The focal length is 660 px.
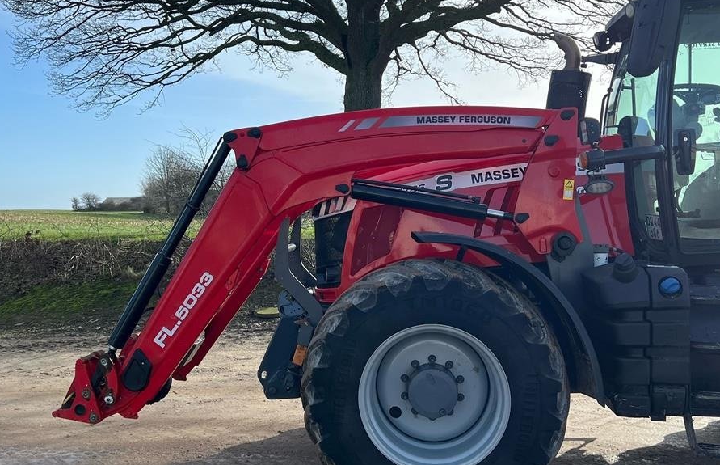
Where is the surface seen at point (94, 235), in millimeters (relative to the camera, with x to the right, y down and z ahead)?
(-4936, 60, 12215)

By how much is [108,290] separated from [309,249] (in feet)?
11.0

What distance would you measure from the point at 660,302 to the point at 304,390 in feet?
6.39

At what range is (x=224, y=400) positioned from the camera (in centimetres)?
571

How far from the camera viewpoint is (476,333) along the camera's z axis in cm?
336

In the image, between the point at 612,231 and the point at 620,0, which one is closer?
the point at 612,231

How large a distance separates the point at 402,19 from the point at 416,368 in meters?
11.1

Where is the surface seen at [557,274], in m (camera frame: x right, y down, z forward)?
(1.11, 0.24, 3.76)

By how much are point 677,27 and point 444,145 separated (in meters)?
1.52

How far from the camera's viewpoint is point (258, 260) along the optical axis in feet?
13.5

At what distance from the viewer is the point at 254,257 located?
4073mm

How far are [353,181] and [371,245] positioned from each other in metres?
0.41

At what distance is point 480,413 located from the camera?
351 centimetres

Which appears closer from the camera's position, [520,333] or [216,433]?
[520,333]

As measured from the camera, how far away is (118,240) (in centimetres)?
1186

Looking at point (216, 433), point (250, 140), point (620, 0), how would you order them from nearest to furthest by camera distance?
1. point (250, 140)
2. point (216, 433)
3. point (620, 0)

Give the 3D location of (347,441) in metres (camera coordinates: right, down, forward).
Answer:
(-0.07, 1.05, 3.34)

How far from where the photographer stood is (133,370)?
3.92 m

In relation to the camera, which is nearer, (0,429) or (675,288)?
(675,288)

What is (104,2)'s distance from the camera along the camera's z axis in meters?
12.9

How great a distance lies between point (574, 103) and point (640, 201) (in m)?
0.87

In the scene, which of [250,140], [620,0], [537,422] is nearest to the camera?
[537,422]

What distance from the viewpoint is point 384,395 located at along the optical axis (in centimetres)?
354
